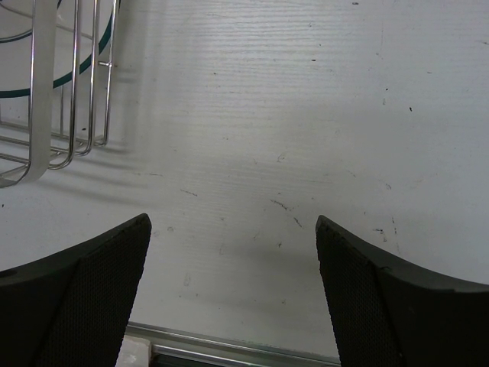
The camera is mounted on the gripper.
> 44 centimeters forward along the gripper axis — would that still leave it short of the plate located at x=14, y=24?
no
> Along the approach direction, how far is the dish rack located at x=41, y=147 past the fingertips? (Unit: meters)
0.036 meters
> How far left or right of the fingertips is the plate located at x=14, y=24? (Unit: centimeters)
19.6 centimeters to the left
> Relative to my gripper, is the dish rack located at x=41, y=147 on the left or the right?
left
